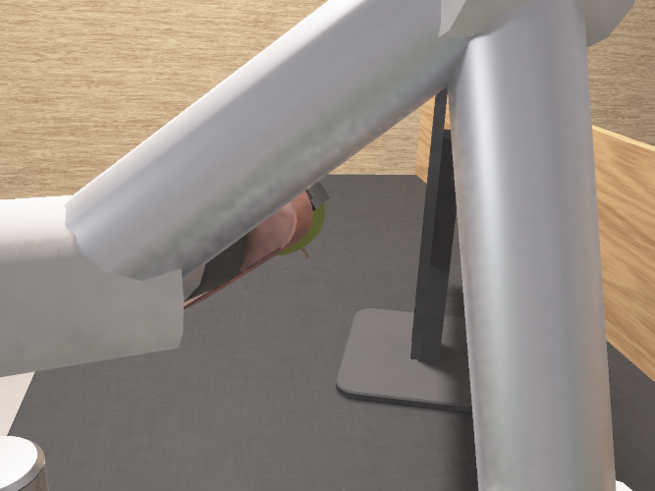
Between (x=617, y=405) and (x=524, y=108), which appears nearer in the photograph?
(x=524, y=108)

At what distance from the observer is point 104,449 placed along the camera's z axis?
0.647 metres

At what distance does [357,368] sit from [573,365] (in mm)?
545

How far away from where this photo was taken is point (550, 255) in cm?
24.7

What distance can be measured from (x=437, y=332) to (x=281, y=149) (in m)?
0.564

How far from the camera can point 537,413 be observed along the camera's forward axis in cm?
25.1

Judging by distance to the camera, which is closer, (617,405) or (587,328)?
(587,328)

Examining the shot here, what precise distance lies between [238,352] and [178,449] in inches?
7.60

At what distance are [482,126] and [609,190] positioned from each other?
0.708m

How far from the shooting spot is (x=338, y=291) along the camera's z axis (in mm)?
1013

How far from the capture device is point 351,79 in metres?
0.253

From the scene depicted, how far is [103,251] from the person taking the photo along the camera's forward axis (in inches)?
10.53

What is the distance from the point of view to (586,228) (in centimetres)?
25.1

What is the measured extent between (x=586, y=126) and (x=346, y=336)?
65.0 centimetres

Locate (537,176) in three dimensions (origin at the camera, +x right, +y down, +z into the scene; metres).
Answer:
(0.078, -0.026, 0.246)

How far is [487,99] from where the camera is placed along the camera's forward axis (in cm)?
25.1

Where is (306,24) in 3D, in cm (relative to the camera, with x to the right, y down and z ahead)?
(-0.8, -8.6, 26.3)

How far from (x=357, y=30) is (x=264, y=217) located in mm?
85

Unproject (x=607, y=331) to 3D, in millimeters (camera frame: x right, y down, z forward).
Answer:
(378, 116, 894)

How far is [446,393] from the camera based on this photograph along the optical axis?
0.740m
